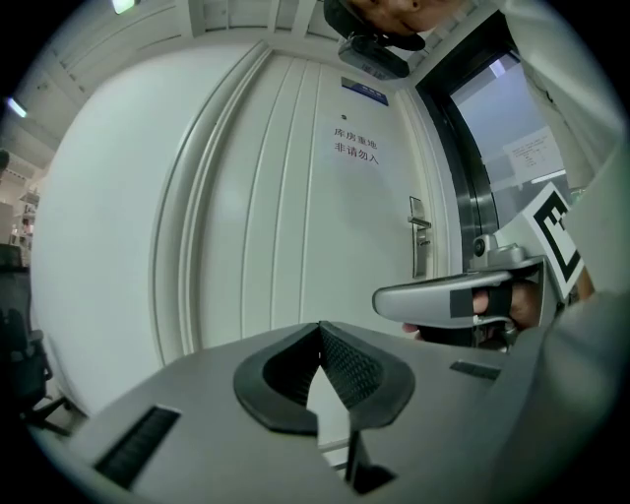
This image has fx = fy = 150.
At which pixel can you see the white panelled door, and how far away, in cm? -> (295,198), 42.5 cm
